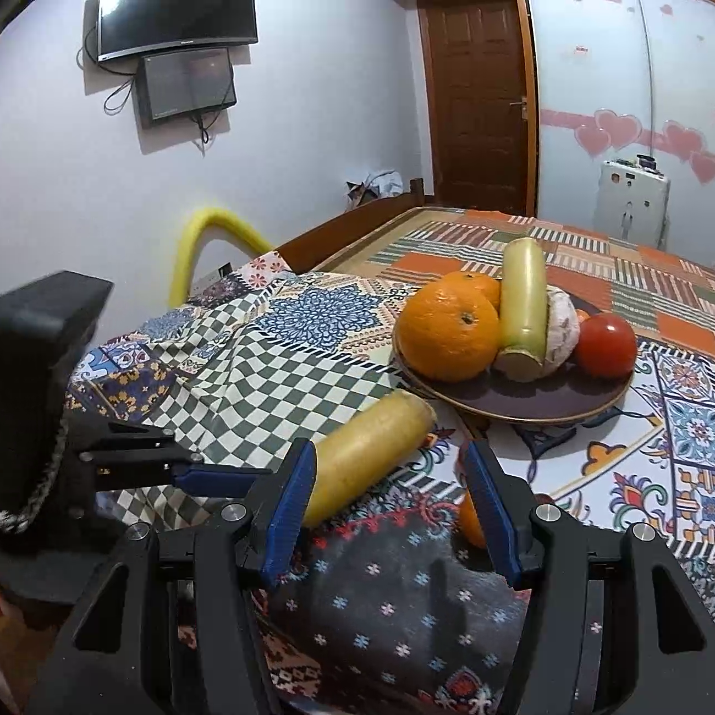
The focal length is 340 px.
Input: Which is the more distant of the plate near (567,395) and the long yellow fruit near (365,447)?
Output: The plate is farther.
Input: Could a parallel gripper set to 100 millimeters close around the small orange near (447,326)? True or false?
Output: True.
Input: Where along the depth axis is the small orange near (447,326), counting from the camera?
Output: I'd estimate 19.9 centimeters.
